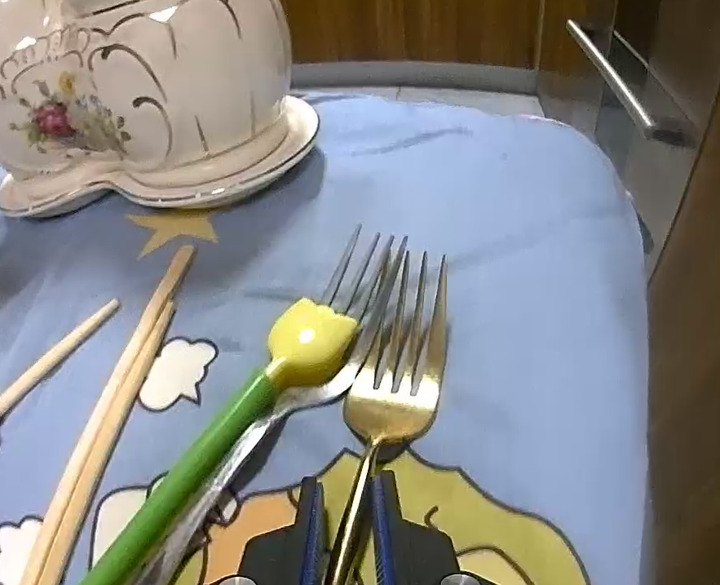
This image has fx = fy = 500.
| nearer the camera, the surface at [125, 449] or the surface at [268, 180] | the surface at [125, 449] |
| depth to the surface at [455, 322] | 161 mm |
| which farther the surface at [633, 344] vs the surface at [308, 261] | the surface at [308, 261] |
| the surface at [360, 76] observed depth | 1518 mm |
